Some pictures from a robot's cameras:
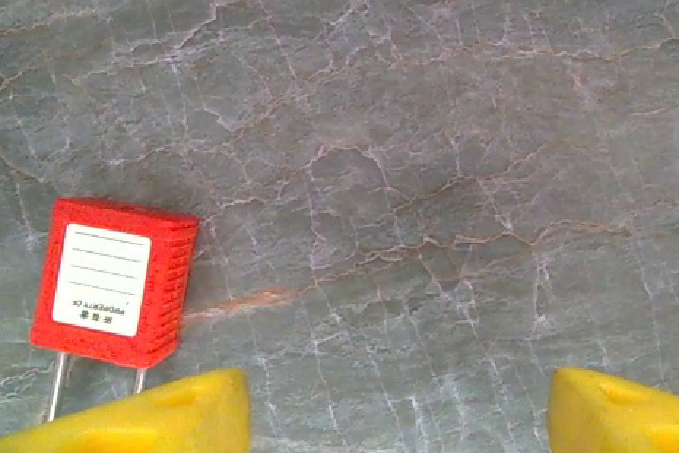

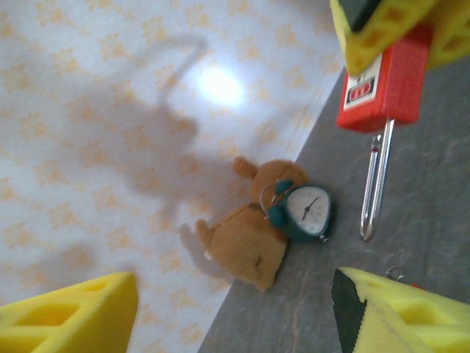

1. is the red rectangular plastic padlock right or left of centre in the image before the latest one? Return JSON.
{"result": "left"}
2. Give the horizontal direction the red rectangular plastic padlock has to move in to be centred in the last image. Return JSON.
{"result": "left"}
